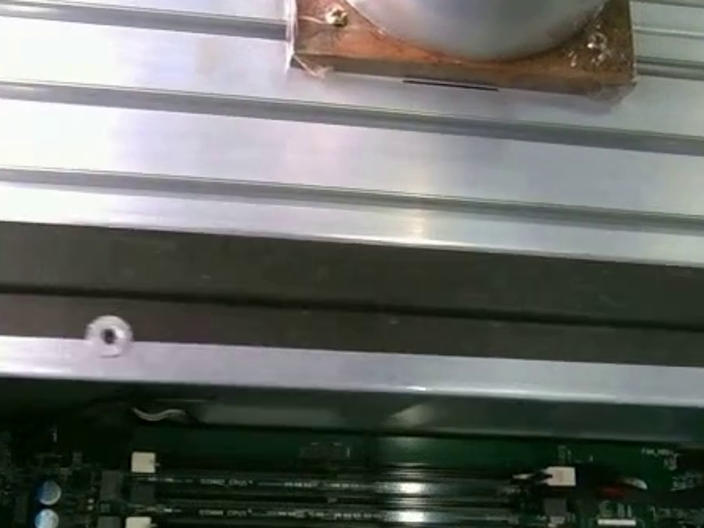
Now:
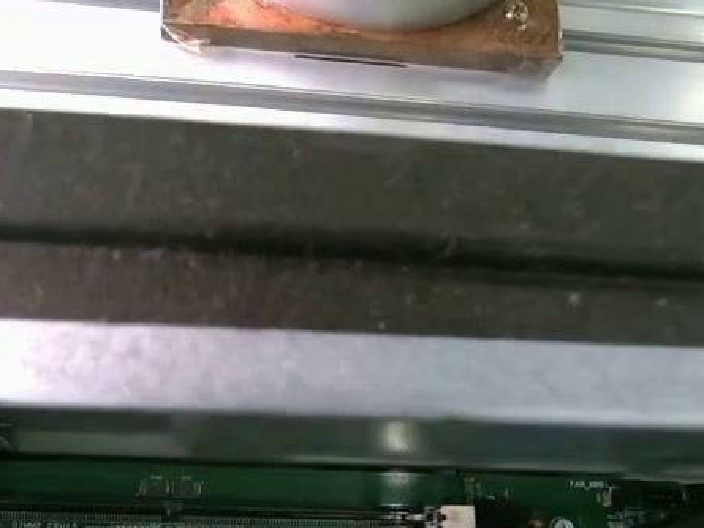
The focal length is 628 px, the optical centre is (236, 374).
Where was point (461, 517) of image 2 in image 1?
[563, 476]
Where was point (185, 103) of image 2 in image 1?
[312, 123]
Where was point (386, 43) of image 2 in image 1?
[483, 71]
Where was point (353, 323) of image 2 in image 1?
[687, 360]
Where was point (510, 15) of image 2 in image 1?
[591, 45]
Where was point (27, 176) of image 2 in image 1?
[544, 289]
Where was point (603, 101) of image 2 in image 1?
[668, 121]
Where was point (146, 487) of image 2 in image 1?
[306, 451]
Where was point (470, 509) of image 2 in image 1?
[571, 470]
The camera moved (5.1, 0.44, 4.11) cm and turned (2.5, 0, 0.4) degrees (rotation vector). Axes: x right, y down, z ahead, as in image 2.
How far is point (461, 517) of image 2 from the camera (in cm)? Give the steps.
Same point in image 1: (563, 476)
Lens distortion: small
Corrected for the turn = (563, 476) rotated by (-2.5, 0, -0.4) degrees = (566, 502)
Disparity in x = 566 − 461 = 105 px
Pixels from centre = 566 − 236 = 330 px
Depth = (focal length × move right − pixels from centre × move ahead) ÷ disparity = (628 × 5.1 − 330 × 4.11) ÷ 105 = (3202.8 − 1356.3) ÷ 105 = 1846.5 ÷ 105 = 17.6 cm
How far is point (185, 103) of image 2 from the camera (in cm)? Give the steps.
Same point in image 1: (312, 123)
Lens distortion: small
Corrected for the turn = (312, 123) rotated by (-2.5, 0, -0.4) degrees = (309, 154)
Disparity in x = 309 − 185 = 124 px
Pixels from centre = 309 − 236 = 73 px
Depth = (focal length × move right − pixels from centre × move ahead) ÷ disparity = (628 × 5.1 − 73 × 4.11) ÷ 124 = (3202.8 − 300.03) ÷ 124 = 2902.77 ÷ 124 = 23.4 cm
